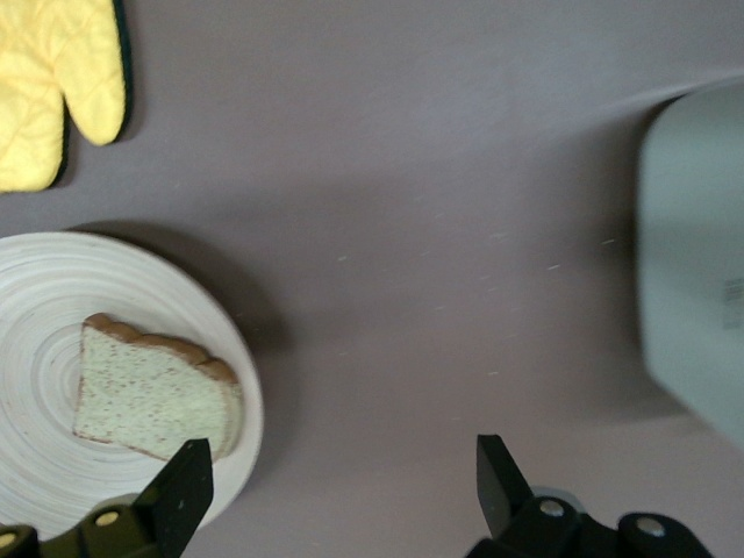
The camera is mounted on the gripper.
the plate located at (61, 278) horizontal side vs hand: Left
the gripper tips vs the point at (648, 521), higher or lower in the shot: Higher
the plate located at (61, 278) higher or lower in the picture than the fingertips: Higher
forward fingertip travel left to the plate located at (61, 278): 0.208 m
